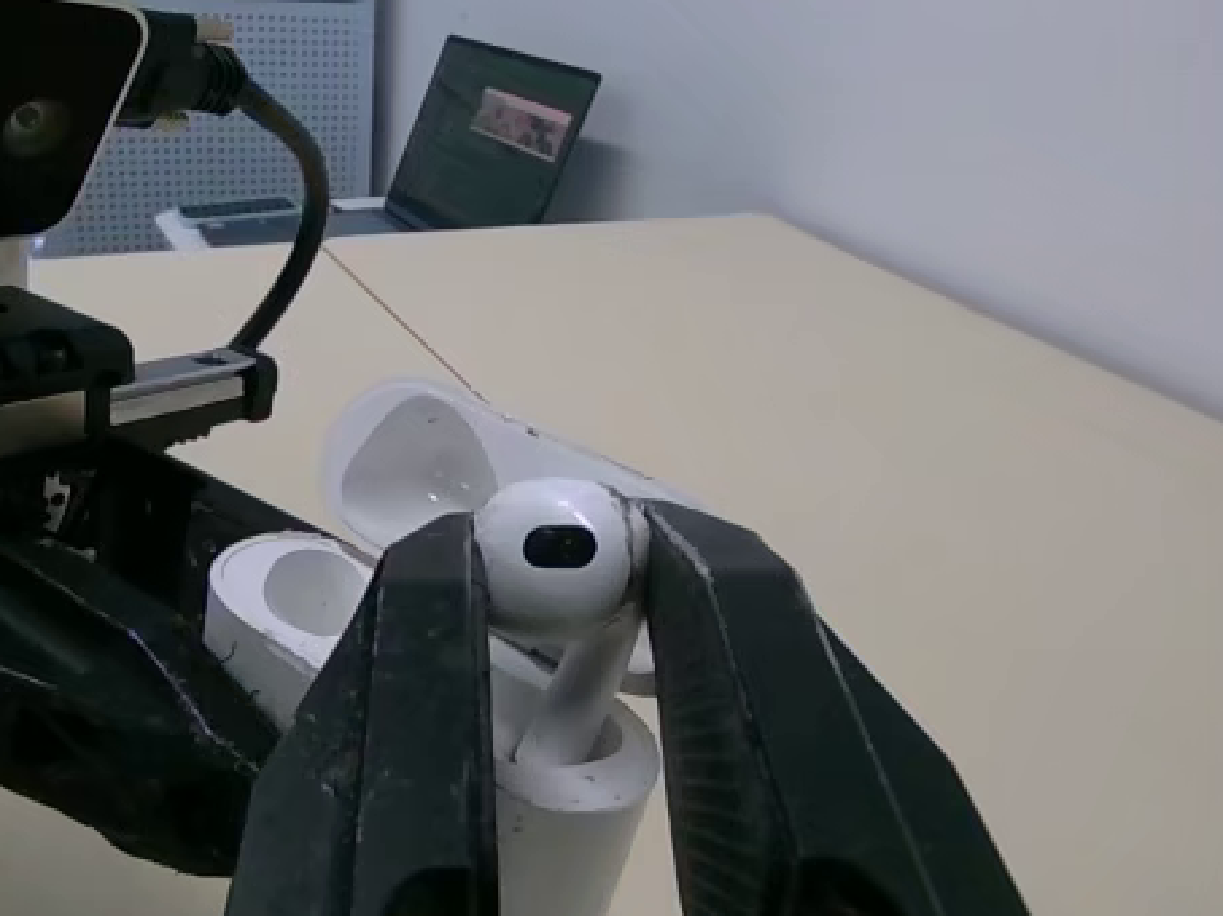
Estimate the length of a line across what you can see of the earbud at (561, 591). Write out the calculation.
Physical size ~ 2.8 cm
Opposite edges: (561, 480), (561, 763)
Size in the image = 763 - 480 = 283 px
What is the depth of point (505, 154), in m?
1.160
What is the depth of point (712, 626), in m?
0.075
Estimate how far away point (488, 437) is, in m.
0.149
